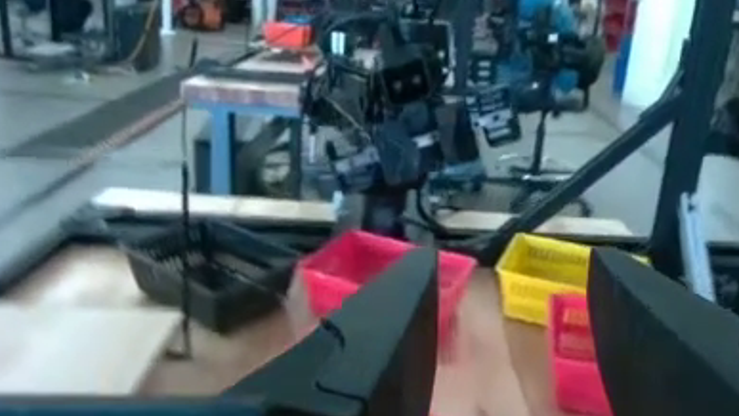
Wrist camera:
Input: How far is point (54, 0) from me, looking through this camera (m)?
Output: 4.57 m
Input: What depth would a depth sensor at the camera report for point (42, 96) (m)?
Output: 4.40 m
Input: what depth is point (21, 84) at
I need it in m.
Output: 4.54 m
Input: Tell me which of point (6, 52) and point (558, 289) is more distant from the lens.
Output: point (6, 52)
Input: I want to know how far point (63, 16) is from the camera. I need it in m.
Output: 4.59 m
